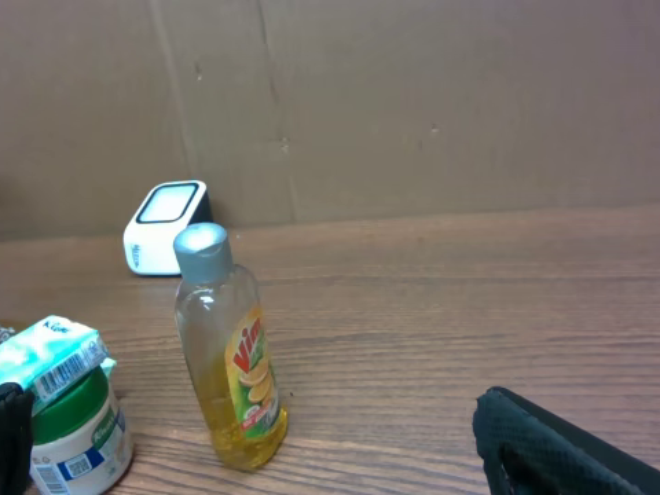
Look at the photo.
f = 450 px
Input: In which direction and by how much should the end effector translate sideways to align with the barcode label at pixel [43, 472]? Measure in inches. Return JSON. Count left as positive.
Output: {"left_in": 5.5}
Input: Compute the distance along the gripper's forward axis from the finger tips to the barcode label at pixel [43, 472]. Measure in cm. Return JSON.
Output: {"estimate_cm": 11.9}
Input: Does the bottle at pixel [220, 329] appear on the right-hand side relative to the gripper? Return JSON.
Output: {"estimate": false}
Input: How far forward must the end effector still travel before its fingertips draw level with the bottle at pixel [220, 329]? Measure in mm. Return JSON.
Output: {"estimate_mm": 139}
